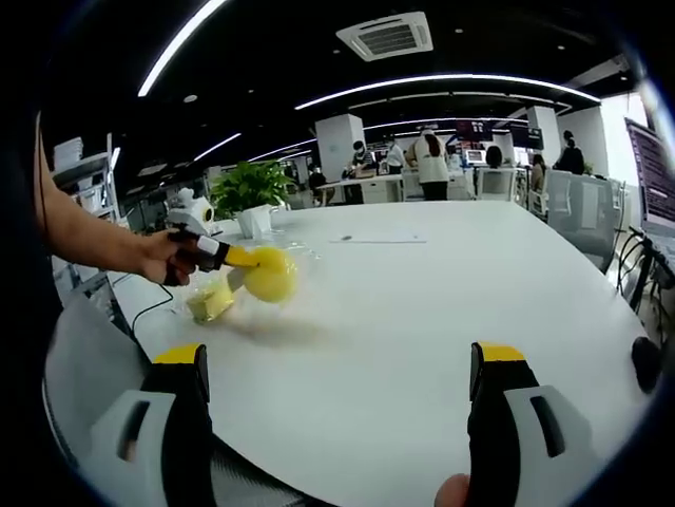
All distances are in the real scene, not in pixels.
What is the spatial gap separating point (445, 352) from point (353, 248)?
401 mm

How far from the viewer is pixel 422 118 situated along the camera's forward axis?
16.271 ft

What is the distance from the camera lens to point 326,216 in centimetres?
106.7

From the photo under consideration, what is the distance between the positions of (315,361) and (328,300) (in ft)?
0.46

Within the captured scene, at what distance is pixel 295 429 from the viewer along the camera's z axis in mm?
159

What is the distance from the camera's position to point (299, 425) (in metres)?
0.16

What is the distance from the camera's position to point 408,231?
0.65 meters

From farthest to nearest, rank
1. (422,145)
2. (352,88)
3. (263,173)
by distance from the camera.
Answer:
(352,88), (422,145), (263,173)

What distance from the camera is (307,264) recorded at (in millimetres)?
541

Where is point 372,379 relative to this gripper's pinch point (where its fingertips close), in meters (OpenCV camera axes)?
(0.025, 0.086, 0.082)

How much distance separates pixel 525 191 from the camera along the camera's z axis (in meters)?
2.27

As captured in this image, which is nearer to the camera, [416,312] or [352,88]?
[416,312]

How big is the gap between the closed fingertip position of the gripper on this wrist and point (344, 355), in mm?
146

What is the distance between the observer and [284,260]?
12.41 inches

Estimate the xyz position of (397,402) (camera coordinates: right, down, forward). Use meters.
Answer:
(0.057, 0.151, 0.175)

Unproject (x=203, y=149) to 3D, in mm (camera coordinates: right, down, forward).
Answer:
(-3538, -2597, 4575)

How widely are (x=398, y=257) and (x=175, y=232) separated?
44.8 centimetres

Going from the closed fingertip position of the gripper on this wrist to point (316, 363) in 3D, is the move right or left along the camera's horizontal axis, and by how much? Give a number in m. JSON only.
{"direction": "left", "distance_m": 0.038}

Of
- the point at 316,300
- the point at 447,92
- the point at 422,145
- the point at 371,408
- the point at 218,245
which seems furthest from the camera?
the point at 447,92

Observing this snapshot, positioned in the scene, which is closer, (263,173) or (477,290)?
(477,290)

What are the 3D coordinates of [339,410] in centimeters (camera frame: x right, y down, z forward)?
(0.0, 15.9, 17.8)

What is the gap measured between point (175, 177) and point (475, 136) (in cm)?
699.2

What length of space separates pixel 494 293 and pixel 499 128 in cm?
699.0

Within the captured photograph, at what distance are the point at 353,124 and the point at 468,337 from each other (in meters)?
5.66

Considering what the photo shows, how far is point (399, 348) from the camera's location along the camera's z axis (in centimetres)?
24.6

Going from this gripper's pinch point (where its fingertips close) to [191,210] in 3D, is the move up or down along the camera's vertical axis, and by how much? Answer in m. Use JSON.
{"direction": "up", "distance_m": 0.118}

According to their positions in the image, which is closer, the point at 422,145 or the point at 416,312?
the point at 416,312
